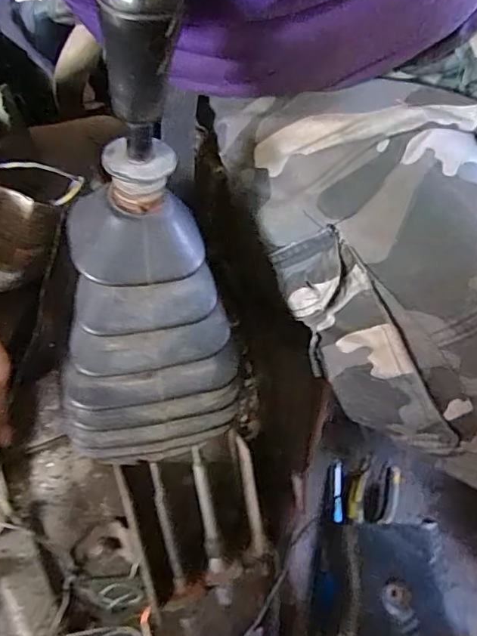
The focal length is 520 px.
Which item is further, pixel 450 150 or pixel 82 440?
pixel 450 150

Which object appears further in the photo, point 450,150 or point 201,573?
point 201,573

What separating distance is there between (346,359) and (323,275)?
0.07 meters

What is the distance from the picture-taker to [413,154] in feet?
1.22

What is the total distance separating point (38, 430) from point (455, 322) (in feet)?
1.05

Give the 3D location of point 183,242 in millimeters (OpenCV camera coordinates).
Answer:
(-37, -51, 339)

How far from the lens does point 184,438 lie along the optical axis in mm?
373

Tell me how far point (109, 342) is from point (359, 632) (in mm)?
380

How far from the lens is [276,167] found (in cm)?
38.4

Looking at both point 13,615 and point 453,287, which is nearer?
point 453,287

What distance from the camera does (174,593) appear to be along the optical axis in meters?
0.43

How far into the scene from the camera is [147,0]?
0.22 metres

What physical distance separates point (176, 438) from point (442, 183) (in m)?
0.26

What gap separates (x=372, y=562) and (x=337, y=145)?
1.324 ft

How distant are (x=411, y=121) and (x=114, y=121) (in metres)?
0.36

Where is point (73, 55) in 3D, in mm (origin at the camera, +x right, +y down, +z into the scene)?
(-185, -295, 539)

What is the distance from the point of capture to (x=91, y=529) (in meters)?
0.42

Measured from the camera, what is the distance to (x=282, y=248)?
0.40 m

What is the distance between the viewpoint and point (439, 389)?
36.6cm

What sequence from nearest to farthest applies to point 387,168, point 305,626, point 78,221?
1. point 78,221
2. point 387,168
3. point 305,626

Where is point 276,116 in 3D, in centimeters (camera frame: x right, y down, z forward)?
(2.8, -15.2, 38.0)

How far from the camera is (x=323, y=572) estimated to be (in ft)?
1.98

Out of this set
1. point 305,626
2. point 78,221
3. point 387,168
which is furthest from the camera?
point 305,626
